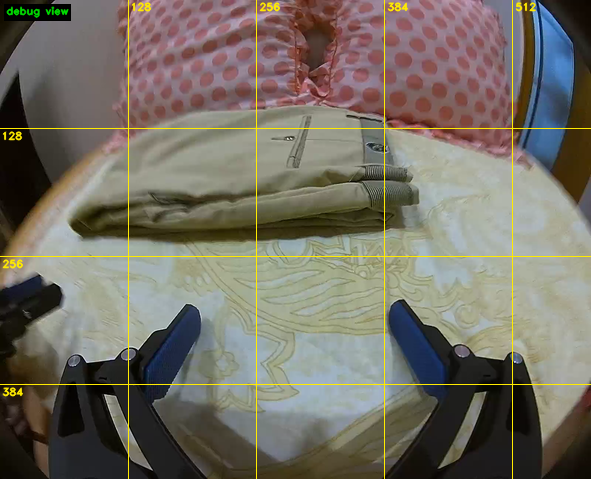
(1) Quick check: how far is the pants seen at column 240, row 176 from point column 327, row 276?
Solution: 10.0cm
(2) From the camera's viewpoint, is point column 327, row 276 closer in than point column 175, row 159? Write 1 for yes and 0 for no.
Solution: 1
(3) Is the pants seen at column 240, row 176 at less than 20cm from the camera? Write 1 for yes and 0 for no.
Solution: 1
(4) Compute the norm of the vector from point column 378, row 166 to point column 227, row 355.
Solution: 15.8cm
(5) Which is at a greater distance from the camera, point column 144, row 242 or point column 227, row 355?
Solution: point column 144, row 242
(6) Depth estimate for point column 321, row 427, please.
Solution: 8.0cm
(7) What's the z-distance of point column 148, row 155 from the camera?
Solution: 23.4cm
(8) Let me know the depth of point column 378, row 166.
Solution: 15.3cm
